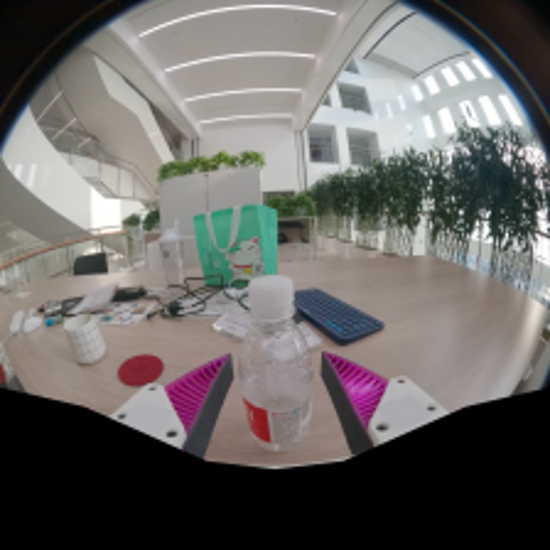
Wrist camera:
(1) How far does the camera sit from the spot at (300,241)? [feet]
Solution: 10.3
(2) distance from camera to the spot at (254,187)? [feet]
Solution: 9.3
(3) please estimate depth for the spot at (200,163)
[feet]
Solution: 8.9
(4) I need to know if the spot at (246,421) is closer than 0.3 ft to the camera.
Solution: nope
